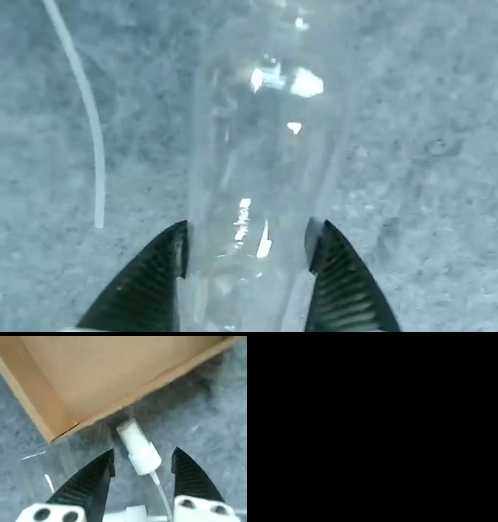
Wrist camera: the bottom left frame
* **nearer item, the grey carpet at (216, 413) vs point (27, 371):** Point (27, 371).
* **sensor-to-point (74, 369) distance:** 13.7 cm.
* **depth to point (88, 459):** 15.1 cm.
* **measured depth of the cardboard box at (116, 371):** 13.7 cm.
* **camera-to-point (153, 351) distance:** 13.5 cm.
